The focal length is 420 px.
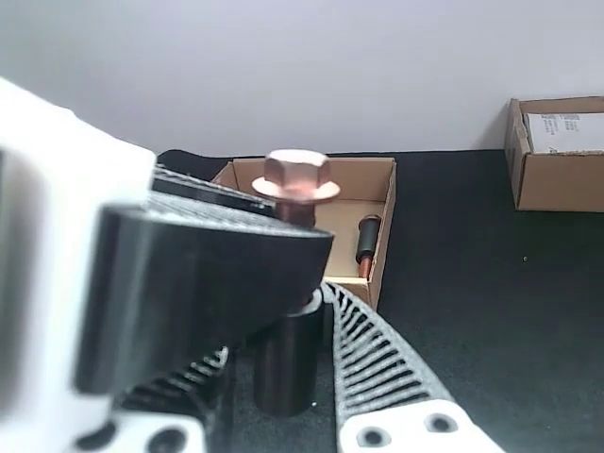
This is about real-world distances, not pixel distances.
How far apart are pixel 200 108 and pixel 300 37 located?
0.148m

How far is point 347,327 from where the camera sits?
107 mm

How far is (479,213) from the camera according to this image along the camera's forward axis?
36.3 cm

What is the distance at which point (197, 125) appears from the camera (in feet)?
1.678

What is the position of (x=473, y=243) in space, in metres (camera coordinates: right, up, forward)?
(0.124, -0.013, 0.332)

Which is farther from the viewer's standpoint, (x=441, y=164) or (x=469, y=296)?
(x=441, y=164)

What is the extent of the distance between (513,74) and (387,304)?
0.265 m

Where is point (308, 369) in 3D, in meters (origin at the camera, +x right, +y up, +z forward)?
(-0.002, -0.041, 0.123)

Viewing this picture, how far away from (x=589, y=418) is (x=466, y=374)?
6.1 cm

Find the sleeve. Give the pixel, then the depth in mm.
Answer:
[288,369], 119 mm

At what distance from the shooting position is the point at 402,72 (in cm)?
42.5

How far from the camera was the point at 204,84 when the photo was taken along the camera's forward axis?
47.9cm

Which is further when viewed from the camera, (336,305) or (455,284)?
(455,284)

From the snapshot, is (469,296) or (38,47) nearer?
(469,296)

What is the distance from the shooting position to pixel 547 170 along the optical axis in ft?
1.084

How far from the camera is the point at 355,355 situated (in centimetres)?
9.7

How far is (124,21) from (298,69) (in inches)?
7.69

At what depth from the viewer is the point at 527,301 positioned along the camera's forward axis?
0.914 feet
